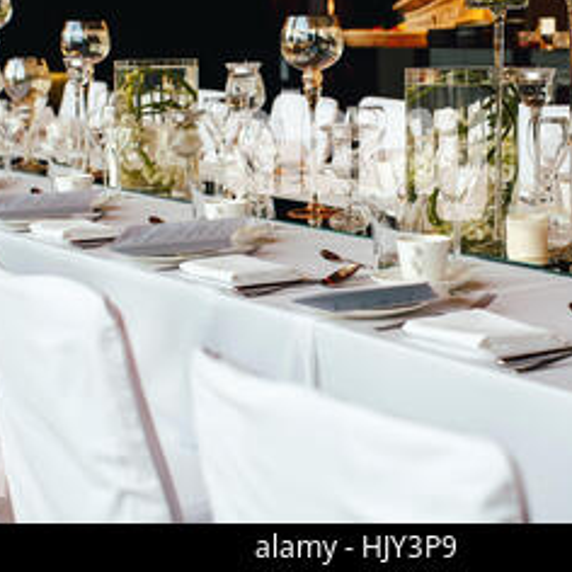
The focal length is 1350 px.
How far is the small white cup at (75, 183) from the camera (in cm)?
324.2
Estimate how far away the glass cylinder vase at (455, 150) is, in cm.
238.1
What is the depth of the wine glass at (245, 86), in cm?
341.6
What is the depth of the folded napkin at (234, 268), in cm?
218.9
